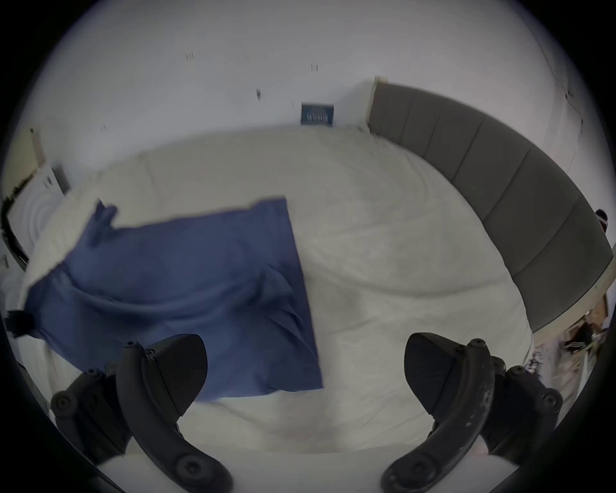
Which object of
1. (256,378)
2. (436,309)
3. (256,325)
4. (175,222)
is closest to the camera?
(256,378)

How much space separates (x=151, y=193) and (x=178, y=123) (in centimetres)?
63.7

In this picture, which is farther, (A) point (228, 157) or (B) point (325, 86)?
(B) point (325, 86)

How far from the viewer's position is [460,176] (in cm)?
36.3

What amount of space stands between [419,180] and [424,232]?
0.689 ft

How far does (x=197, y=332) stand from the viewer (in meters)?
0.180

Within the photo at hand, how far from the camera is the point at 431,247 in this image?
0.285m

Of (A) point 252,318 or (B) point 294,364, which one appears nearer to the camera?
(B) point 294,364

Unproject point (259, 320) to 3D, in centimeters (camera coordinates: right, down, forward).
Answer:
(-5.7, 8.6, 19.9)

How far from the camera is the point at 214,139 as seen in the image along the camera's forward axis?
23.12 inches

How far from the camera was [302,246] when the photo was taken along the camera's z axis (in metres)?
0.271

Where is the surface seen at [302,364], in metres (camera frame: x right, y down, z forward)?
(-0.007, 0.128, 0.173)

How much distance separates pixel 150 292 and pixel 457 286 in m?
0.485

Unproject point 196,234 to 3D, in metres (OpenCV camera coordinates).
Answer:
(-0.188, -0.021, 0.269)

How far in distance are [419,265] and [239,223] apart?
0.306 m

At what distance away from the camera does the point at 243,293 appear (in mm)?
217

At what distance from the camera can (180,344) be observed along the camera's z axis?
6.2 centimetres

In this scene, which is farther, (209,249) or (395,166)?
(395,166)

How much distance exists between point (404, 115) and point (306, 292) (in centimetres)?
72.4

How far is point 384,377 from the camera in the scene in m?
0.165

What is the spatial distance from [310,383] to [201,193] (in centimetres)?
39.4

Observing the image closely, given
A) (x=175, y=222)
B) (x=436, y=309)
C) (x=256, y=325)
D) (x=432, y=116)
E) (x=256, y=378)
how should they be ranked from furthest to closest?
(x=432, y=116)
(x=175, y=222)
(x=436, y=309)
(x=256, y=325)
(x=256, y=378)

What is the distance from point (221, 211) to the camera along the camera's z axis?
0.308 m
